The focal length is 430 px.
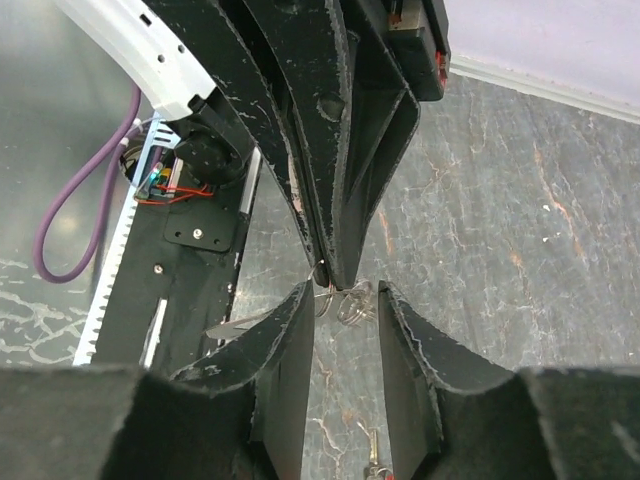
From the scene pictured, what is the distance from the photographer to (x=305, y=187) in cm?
14.7

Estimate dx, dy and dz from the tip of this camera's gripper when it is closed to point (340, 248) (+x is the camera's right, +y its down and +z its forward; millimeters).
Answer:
(-2, -14, 10)

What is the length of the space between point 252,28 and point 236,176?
1.229 feet

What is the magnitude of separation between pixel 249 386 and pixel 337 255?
0.096 meters

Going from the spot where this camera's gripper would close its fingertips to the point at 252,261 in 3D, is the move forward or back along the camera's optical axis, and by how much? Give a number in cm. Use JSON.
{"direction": "forward", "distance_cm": 32.7}

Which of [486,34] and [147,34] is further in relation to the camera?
[486,34]

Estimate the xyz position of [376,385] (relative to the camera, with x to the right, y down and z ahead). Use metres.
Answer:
(0.061, 0.155, 0.457)

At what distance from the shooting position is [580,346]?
509 mm

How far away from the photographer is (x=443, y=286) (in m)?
0.504

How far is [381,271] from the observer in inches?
19.59

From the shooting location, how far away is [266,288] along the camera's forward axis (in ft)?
1.543

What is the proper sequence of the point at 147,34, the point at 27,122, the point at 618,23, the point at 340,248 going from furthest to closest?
1. the point at 618,23
2. the point at 27,122
3. the point at 147,34
4. the point at 340,248

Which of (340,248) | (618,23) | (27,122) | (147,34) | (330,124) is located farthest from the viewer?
(618,23)

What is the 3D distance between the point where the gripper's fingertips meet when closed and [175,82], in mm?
266

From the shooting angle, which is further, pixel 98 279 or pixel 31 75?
pixel 31 75

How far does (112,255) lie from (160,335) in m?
0.095

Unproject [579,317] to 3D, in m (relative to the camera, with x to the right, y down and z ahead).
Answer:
(0.329, 0.098, 0.522)

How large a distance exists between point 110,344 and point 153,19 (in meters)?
0.291

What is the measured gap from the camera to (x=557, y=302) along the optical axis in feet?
1.714

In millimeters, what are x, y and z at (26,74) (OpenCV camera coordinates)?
(-322, -183, 498)

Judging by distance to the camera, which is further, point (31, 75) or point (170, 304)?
point (31, 75)

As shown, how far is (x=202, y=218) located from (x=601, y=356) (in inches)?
19.87

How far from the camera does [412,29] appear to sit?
128 millimetres

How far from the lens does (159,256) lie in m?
0.457

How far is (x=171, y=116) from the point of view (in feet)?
1.207

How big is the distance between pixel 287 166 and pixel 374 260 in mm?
367

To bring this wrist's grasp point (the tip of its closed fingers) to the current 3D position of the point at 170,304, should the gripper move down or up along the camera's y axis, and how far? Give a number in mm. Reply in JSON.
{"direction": "down", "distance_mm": 48}
